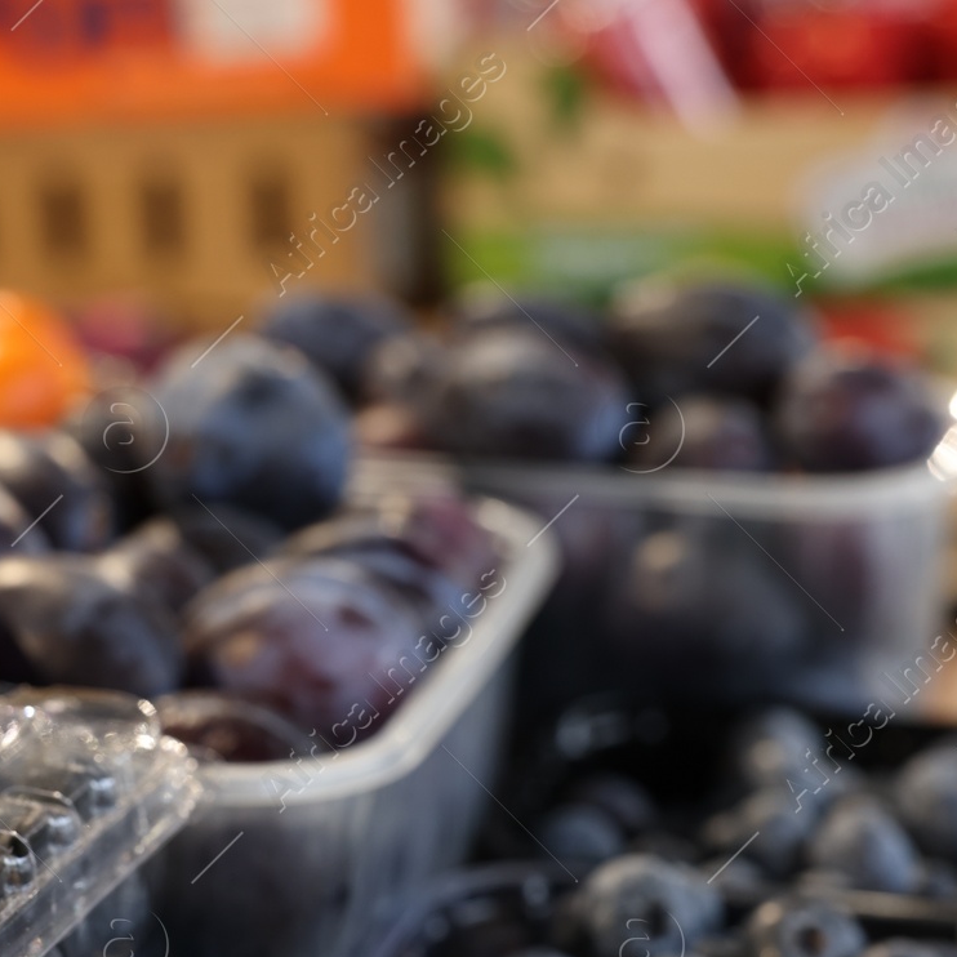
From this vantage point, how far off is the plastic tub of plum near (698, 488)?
Roughly 60.9 centimeters.

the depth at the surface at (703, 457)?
Roughly 61.7 centimeters.

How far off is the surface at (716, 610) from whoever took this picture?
Roughly 60.6 centimeters.

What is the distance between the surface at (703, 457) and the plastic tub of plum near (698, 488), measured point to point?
Roughly 1.1 centimeters.

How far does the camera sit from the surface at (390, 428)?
Roughly 63.9 centimeters.

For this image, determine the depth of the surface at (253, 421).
Roughly 57.1 centimeters.

